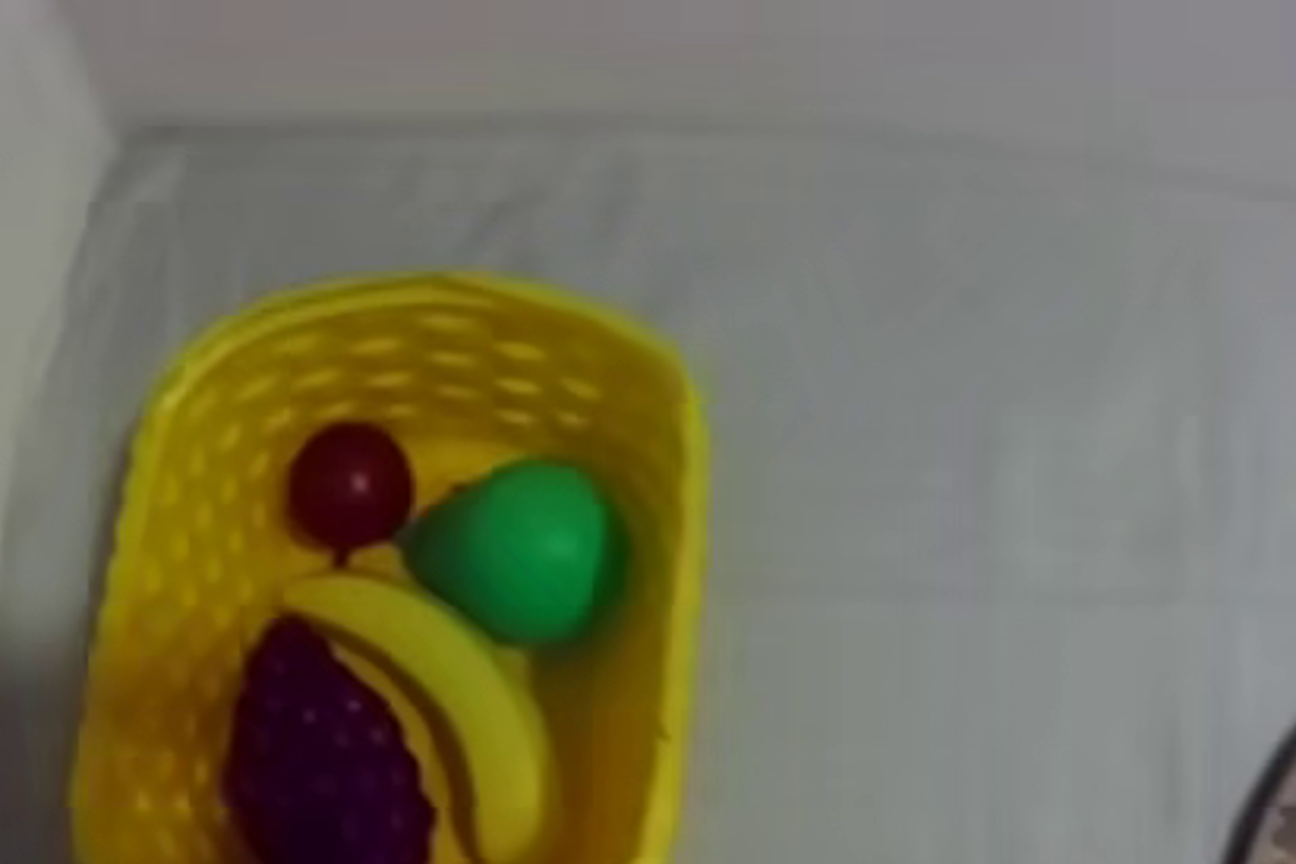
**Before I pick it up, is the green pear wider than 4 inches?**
No

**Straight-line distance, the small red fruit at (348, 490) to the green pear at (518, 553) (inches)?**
2.8 inches

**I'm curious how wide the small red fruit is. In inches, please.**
1.9 inches

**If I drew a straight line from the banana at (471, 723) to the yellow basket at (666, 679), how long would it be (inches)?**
2.9 inches

